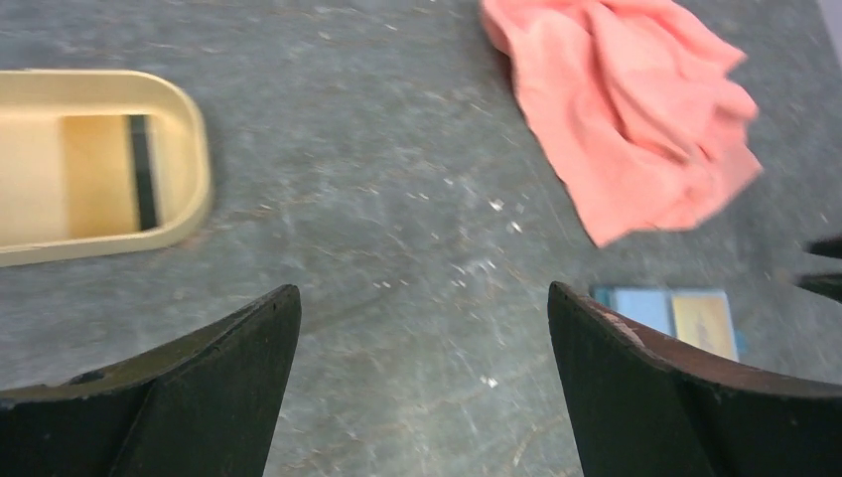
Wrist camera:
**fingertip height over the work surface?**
16.7 cm

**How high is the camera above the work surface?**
30.8 cm

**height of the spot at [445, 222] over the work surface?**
0.0 cm

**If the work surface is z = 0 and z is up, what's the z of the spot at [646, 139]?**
4.0 cm

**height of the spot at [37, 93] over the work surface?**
2.2 cm

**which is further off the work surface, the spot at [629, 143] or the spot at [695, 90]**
the spot at [695, 90]

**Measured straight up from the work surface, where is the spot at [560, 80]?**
3.0 cm

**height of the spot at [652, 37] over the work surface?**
5.5 cm

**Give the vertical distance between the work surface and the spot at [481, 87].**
0.0 cm

